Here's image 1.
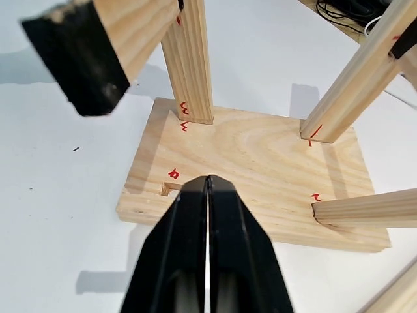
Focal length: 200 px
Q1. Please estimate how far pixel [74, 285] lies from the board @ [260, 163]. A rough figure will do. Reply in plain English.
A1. Looks like 19 cm.

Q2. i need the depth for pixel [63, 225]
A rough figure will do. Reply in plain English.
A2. That's 17 cm.

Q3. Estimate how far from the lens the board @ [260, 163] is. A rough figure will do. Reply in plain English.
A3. 19 cm from the camera.

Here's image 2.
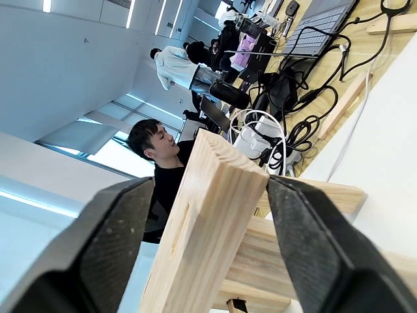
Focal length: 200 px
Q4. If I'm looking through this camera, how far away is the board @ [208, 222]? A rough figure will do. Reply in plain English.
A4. Maybe 10 cm.

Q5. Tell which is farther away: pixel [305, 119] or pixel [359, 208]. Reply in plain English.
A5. The farther one is pixel [305, 119].

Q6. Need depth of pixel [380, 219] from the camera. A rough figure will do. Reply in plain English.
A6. Pixel [380, 219] sits about 24 cm away.

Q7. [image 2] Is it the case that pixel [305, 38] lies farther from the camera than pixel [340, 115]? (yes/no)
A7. yes

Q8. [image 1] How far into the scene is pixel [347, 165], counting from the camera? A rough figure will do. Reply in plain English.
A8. It's 20 cm away.

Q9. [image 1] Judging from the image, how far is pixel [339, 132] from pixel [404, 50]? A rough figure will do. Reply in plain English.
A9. That's roughly 8 cm.

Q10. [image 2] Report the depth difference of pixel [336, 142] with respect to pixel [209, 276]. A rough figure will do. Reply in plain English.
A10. Pixel [336, 142] is 24 cm farther back.

